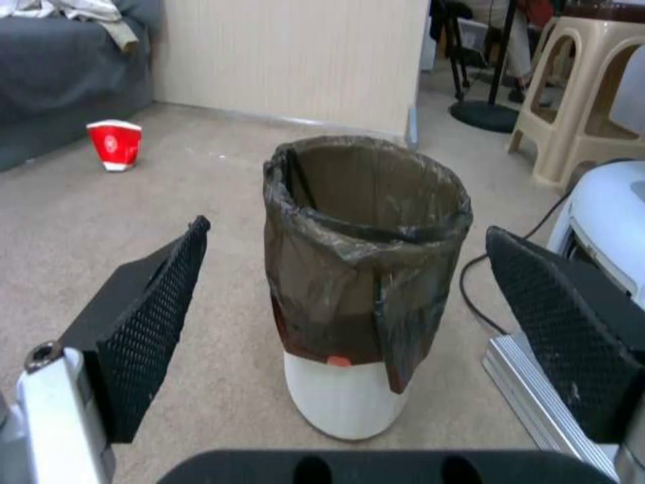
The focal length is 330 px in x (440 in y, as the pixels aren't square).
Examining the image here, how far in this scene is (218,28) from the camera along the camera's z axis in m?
1.367

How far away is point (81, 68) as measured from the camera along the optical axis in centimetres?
105.8

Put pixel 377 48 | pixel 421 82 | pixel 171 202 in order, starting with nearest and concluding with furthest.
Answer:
pixel 171 202, pixel 377 48, pixel 421 82

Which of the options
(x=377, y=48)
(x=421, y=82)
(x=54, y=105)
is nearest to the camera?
(x=54, y=105)

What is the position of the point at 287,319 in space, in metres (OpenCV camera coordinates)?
(-0.043, 0.068, 0.385)

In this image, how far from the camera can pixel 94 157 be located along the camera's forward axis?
1.024 meters

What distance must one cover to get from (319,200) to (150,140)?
92.7cm

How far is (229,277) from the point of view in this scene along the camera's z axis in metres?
0.671

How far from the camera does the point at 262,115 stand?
4.825ft

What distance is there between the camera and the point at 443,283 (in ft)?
1.137

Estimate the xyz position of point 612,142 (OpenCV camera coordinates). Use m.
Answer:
(0.962, -0.250, 1.084)

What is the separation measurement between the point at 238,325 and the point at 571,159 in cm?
117.8

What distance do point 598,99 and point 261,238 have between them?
1255mm

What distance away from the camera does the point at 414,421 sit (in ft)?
1.501

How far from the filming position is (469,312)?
64.7cm

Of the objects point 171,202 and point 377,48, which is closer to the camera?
point 171,202

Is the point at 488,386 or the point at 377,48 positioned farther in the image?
the point at 377,48

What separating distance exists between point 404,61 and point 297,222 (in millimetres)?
1190

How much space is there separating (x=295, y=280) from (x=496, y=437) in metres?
0.329

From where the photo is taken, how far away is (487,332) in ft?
1.987

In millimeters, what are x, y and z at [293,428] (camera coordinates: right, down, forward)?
(-41, 186, 434)

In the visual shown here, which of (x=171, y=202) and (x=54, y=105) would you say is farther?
(x=54, y=105)

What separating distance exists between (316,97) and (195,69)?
543mm
